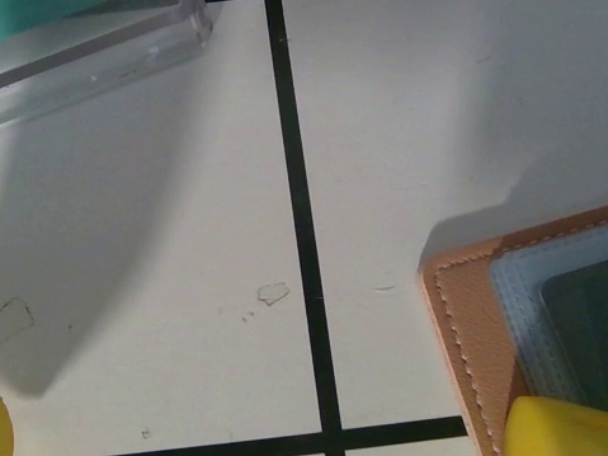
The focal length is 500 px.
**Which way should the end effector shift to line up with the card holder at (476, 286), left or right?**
Right

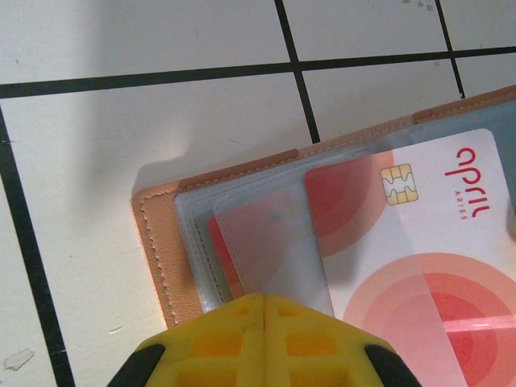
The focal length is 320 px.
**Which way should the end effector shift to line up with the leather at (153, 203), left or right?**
Left

